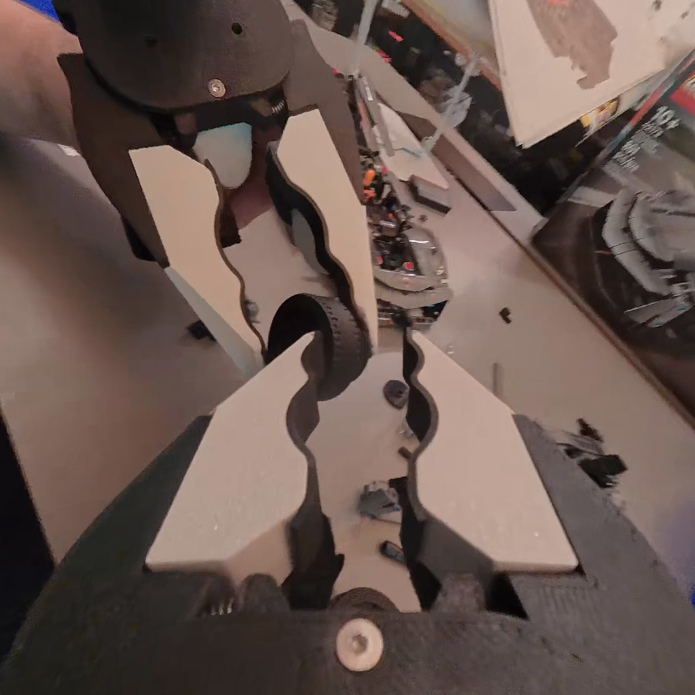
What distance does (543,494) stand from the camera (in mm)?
71

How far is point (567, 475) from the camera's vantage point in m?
0.07

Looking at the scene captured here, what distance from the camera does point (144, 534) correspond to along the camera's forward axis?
6.6cm

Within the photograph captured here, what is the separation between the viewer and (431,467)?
0.253 feet

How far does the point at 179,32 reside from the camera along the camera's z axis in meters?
0.15

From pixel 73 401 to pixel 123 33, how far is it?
0.496ft

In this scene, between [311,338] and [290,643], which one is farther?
[311,338]

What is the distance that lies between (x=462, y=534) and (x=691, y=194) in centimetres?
56.9

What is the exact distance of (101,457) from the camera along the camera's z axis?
0.18 meters

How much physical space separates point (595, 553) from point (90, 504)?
189 millimetres

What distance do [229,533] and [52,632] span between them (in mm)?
25

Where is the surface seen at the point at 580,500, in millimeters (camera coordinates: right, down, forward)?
(44, 29, 70)

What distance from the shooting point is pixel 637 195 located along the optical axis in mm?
484

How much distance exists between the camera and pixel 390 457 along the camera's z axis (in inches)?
9.71

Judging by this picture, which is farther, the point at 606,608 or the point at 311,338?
the point at 311,338

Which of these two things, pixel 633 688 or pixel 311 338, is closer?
pixel 633 688

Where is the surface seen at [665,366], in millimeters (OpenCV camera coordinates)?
(407, 28, 483)

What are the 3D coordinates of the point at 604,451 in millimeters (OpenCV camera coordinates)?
(235, 97, 341)

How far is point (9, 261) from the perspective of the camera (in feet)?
0.74

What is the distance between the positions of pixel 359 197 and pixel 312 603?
0.18 m
